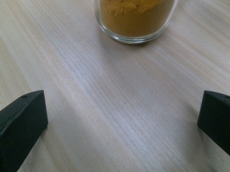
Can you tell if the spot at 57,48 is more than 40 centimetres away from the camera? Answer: No.
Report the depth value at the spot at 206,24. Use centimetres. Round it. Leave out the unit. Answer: 19
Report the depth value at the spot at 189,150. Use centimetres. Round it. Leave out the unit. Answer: 13
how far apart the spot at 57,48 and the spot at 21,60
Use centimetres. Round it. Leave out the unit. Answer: 4
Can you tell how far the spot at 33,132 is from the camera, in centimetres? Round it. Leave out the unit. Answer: 9
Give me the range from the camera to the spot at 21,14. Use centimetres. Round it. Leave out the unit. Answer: 19
